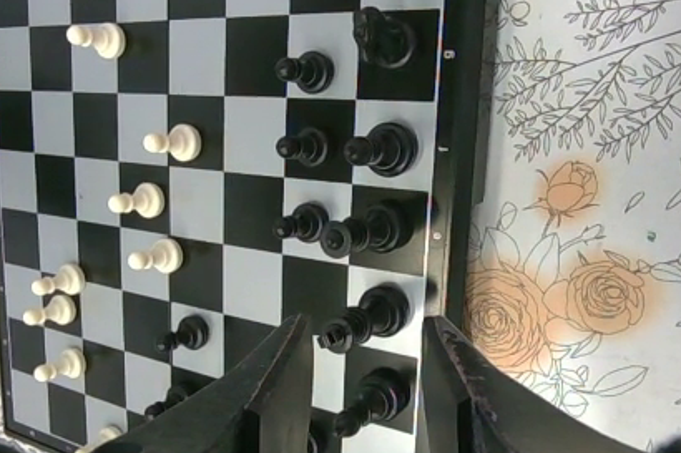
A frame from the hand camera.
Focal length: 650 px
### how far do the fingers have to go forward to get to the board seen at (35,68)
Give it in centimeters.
20.0

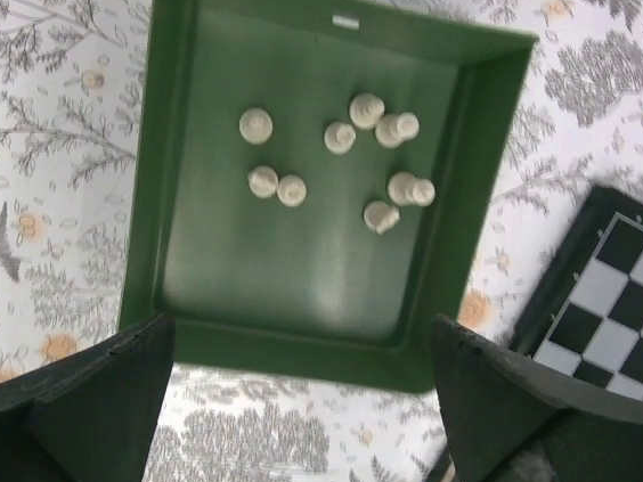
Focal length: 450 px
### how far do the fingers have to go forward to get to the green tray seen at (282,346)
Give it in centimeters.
6.3

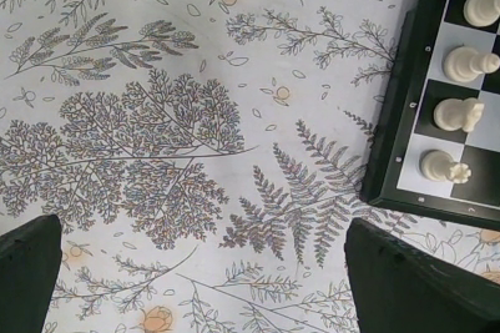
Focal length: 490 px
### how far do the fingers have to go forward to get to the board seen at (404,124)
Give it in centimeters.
11.5

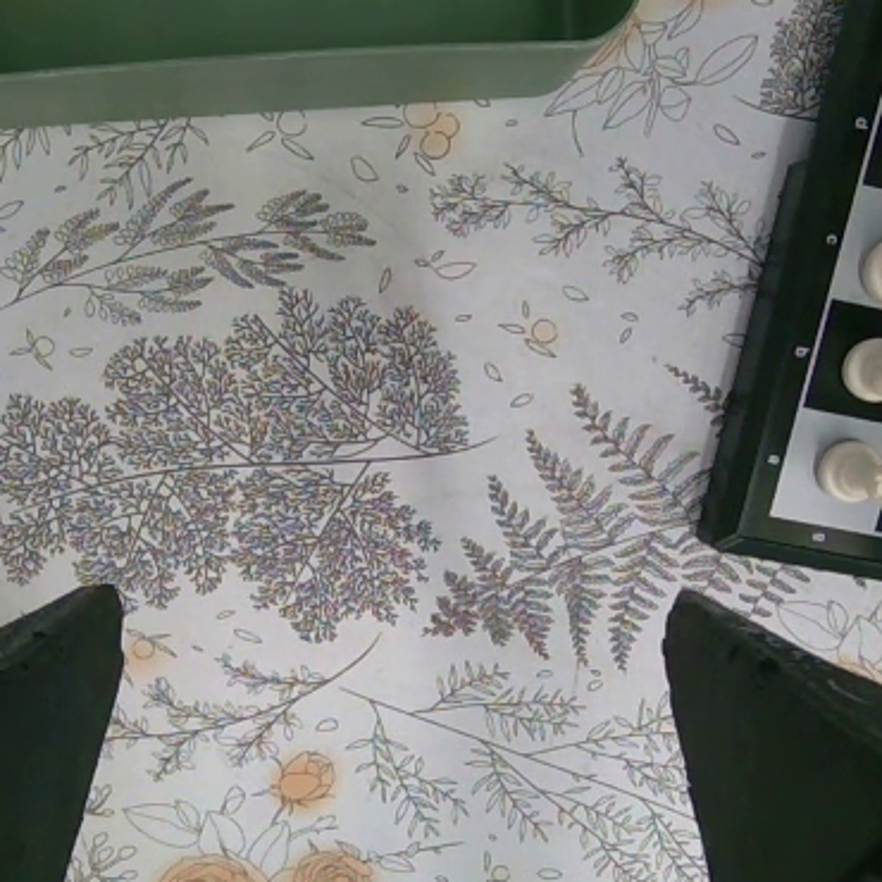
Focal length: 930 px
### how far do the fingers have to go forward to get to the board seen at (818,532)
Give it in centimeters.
8.7

